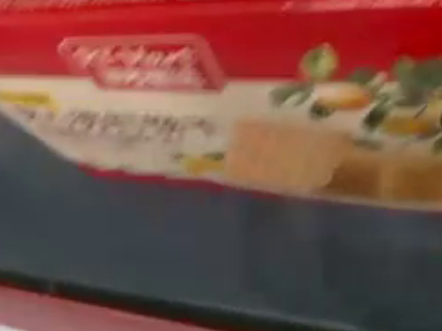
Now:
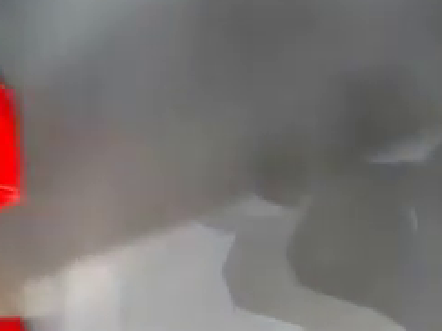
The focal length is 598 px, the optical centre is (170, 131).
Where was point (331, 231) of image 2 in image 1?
out of view
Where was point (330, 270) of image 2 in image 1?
out of view
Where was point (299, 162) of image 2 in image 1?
out of view
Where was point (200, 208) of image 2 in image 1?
out of view
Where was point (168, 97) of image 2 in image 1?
out of view
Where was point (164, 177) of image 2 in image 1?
out of view
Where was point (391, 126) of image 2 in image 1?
out of view
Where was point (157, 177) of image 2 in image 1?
out of view
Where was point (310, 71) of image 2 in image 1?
out of view
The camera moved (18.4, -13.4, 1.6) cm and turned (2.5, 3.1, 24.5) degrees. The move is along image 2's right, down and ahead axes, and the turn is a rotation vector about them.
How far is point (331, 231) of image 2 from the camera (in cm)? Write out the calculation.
Same point in image 1: out of view, so can't triangulate
Estimated depth ≈ 18.9 cm
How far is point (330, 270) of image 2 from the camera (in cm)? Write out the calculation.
Same point in image 1: out of view, so can't triangulate
Estimated depth ≈ 18.6 cm
